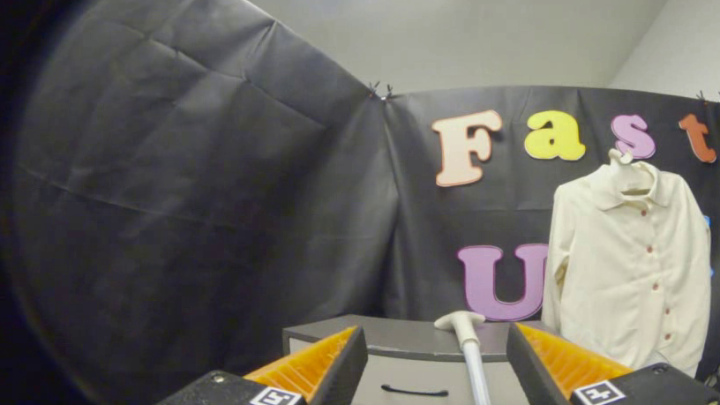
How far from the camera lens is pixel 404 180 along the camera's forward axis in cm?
102.6

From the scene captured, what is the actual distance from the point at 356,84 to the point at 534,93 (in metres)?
0.73

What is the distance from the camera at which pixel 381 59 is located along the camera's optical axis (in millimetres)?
2178

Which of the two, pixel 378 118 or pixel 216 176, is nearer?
pixel 216 176

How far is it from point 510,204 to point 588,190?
14.05 inches

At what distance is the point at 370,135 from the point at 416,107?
0.28 m

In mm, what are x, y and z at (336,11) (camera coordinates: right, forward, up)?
(-318, 1771, 1665)

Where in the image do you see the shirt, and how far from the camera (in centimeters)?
[628, 266], 37.8 centimeters

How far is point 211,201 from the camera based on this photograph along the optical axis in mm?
557

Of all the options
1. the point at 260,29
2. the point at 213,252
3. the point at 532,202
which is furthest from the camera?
the point at 532,202

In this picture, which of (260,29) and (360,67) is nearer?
(260,29)

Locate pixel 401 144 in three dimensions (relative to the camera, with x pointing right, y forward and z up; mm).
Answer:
(152, 1098, 260)

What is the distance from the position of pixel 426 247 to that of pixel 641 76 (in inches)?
100.19

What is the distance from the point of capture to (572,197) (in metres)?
0.51

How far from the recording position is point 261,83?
65.9cm

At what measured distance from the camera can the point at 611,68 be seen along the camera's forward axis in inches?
65.07

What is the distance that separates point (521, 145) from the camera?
90.0 centimetres

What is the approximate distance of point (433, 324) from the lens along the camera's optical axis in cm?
63.4
